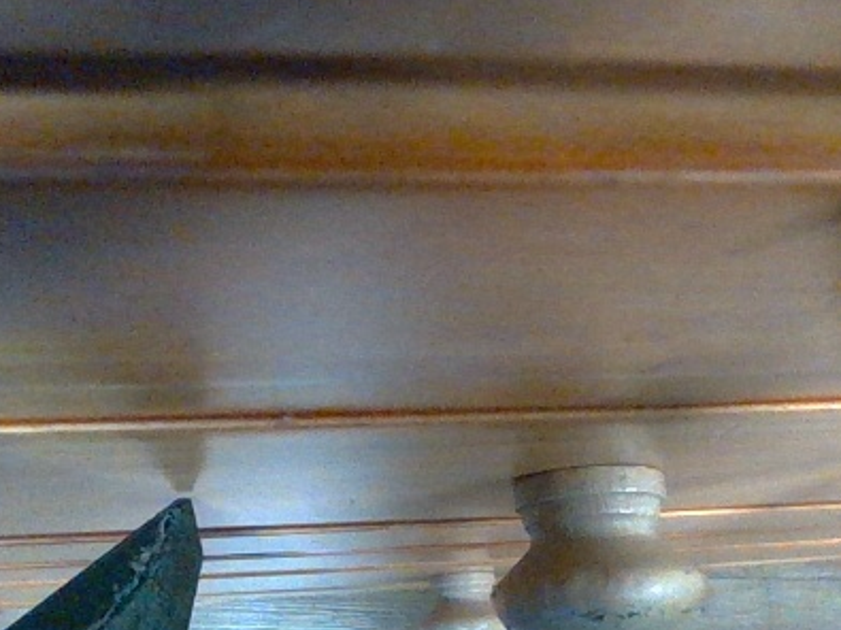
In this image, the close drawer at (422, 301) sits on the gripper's left.
